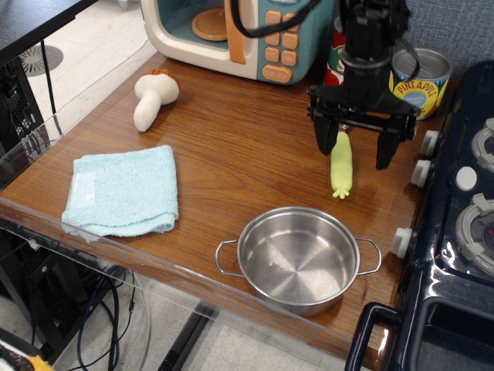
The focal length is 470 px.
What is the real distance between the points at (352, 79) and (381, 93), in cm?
3.9
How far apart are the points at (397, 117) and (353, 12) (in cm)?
10.1
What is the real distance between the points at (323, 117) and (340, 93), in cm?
2.6
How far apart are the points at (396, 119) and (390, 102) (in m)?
0.02
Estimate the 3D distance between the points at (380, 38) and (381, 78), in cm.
4.7
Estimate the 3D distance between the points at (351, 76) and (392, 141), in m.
0.07
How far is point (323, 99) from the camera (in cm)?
44.2
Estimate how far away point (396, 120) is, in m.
0.41
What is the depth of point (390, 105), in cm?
40.8
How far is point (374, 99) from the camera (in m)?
0.40
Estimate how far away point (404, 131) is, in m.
0.41
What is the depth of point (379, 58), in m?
0.38
